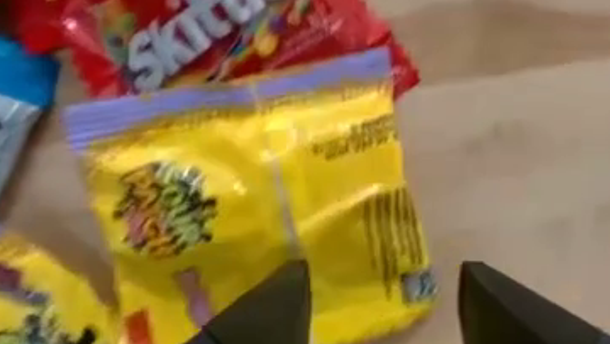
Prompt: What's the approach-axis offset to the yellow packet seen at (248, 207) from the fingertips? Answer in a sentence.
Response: The fingertips would come level with the yellow packet seen at (248, 207) after a forward move of 28mm.

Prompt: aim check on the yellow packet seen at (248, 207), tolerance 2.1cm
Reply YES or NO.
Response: NO.

